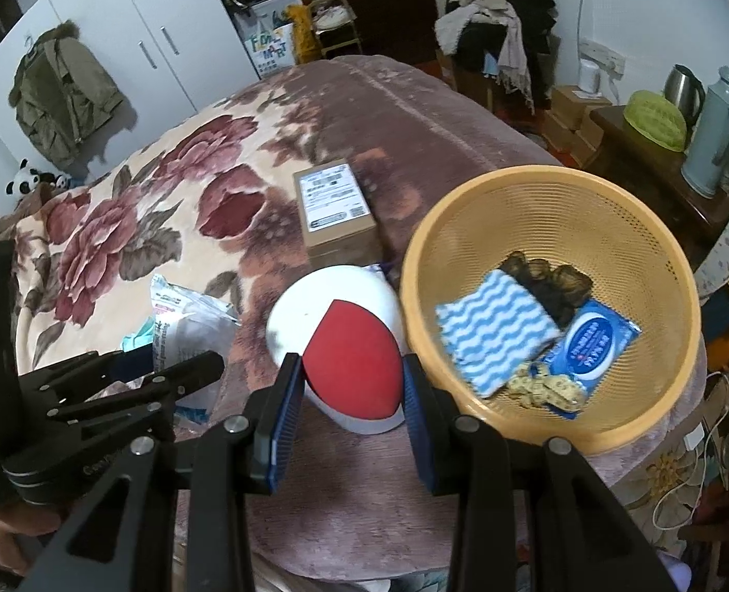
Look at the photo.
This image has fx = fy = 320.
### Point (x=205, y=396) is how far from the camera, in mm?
Around 165 mm.

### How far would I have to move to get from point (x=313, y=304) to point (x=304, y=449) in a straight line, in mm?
Around 173 mm.

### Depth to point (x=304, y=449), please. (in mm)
Around 302 mm.

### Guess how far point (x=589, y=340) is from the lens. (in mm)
Around 242 mm.

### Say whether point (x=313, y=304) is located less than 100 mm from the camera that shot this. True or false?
False.

